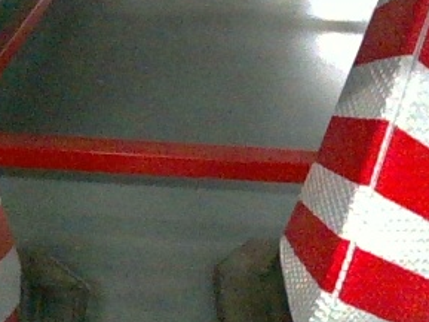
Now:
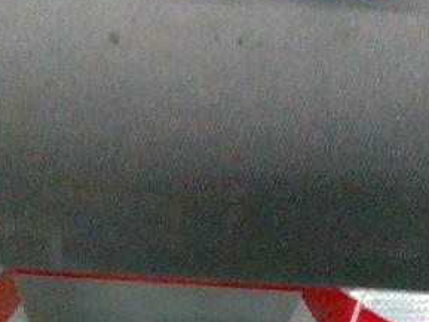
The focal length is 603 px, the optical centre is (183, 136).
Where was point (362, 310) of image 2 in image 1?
[395, 135]
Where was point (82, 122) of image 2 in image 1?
out of view
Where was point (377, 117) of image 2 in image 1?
out of view
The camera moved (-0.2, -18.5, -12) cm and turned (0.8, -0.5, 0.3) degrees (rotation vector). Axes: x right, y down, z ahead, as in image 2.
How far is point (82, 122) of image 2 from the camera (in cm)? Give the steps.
In image 1: out of view, so can't triangulate
Estimated depth ≈ 19.8 cm
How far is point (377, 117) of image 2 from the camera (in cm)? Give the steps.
In image 1: out of view, so can't triangulate
Estimated depth ≈ 19.1 cm
